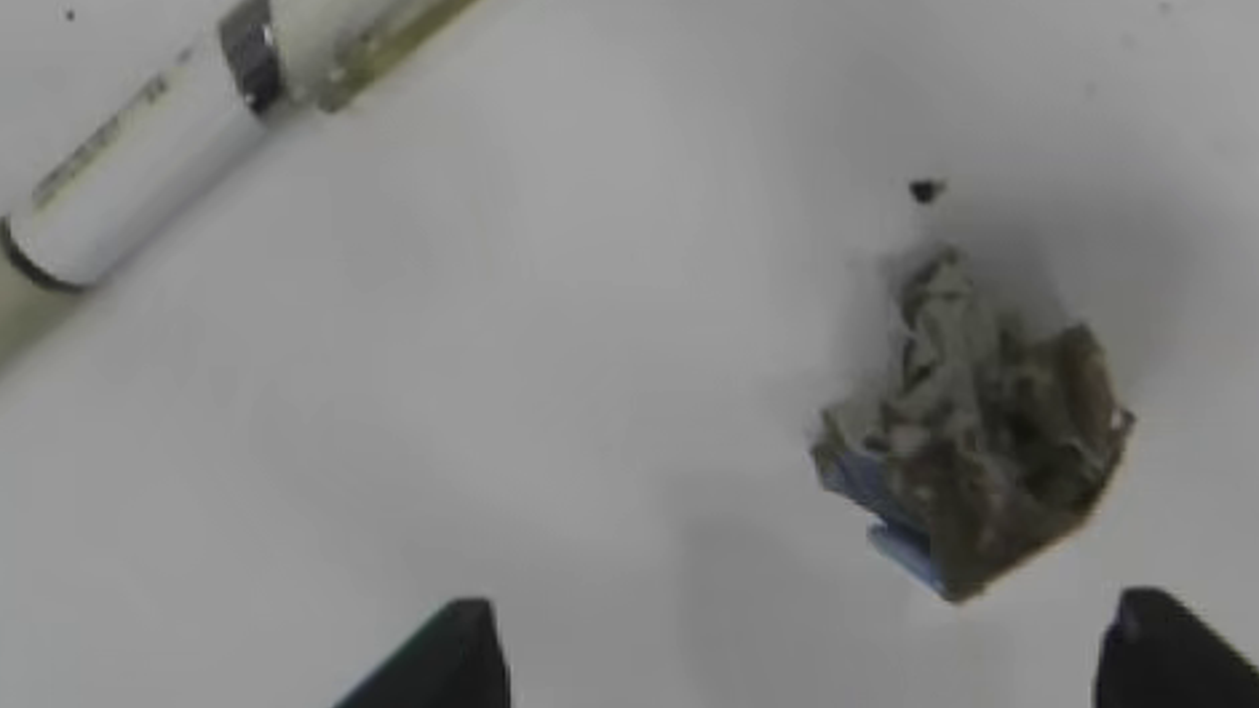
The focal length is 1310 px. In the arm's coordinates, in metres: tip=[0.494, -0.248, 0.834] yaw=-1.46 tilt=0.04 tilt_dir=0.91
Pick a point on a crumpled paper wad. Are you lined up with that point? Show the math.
Crumpled paper wad: pixel (976, 450)
Going straight down, the gripper lands at: (798, 413)
Error right in the picture ≈ 0.019 m
Error up in the picture ≈ 0.007 m (measured in the arm's xy plane; from this camera angle, the point appears below the landing spot)
Picture right, in the arm's axes = (cos(yaw), sin(yaw)) = (cos(-1.46), sin(-1.46)) = (0.111, -0.994)
Picture up, in the arm's axes = (-sin(yaw), cos(yaw)) = (0.994, 0.111)
Move = error right × picture right + error up × picture up = 0.019 × (0.111, -0.994) + 0.007 × (0.994, 0.111) = (0.009, -0.018) m
Target = tip + move = (0.494, -0.248) + (0.009, -0.018) = (0.503, -0.266) m
Length of the move = √(0.009² + (-0.018)²) = 0.02012 m
Lined up (within 0.02 m)? 0.02012 ≥ 0.02, so no
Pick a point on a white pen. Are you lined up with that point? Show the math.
White pen: pixel (298, 22)
Going straight down, the gripper lands at: (798, 413)
Error right in the picture ≈ -0.053 m
Error up in the picture ≈ 0.048 m
Picture right, in the arm's axes = (cos(yaw), sin(yaw)) = (cos(-1.46), sin(-1.46)) = (0.111, -0.994)
Picture up, in the arm's axes = (-sin(yaw), cos(yaw)) = (0.994, 0.111)
Move = error right × picture right + error up × picture up = -0.053 × (0.111, -0.994) + 0.048 × (0.994, 0.111) = (0.042, 0.058) m
Target = tip + move = (0.494, -0.248) + (0.042, 0.058) = (0.536, -0.190) m
Length of the move = √(0.042² + 0.058²) = 0.072 m
Lined up (within 0.02 m)? 0.072 ≥ 0.02, so no
